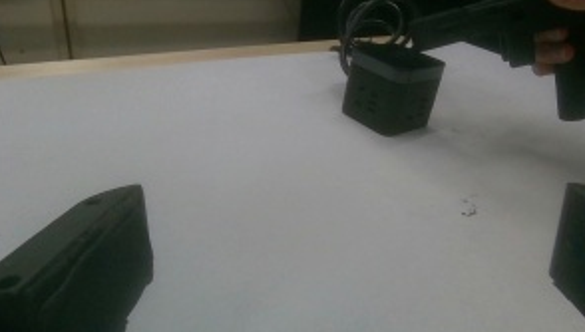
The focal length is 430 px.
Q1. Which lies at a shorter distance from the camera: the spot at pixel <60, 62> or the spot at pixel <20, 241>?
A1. spot at pixel <20, 241>

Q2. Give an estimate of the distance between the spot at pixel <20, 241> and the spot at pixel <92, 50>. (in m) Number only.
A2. 1.373

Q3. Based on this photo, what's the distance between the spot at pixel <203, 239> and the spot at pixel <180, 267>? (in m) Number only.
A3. 0.022

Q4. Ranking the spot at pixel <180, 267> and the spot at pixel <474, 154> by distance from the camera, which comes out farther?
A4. spot at pixel <474, 154>

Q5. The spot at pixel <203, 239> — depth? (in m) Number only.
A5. 0.217

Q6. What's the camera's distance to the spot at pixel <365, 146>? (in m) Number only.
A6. 0.328

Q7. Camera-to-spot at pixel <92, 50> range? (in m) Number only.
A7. 1.407

